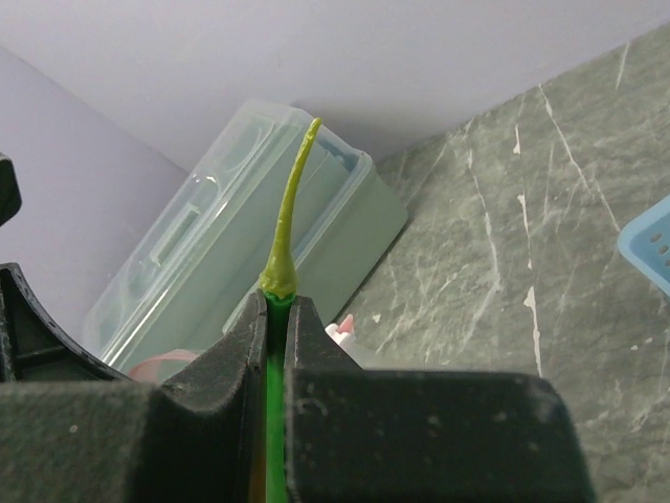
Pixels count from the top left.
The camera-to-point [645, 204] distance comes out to 40.4 centimeters.
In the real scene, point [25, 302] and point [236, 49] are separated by 51.2 centimeters, point to point.
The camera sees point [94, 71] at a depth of 65.4 centimeters.
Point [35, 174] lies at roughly 61.9 centimeters from the camera.
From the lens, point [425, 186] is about 60.8 centimeters away.
